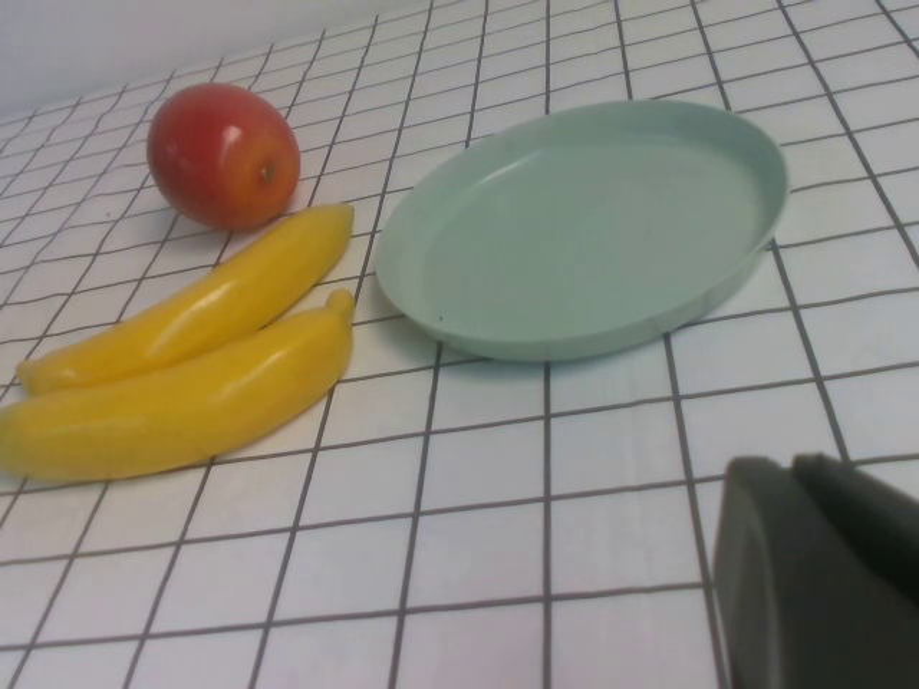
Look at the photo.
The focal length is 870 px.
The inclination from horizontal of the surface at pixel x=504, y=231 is 1°.
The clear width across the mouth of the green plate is 175 millimetres.
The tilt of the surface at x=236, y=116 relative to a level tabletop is 48°.
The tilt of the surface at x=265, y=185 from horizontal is 81°.
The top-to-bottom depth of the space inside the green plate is 15 millimetres.
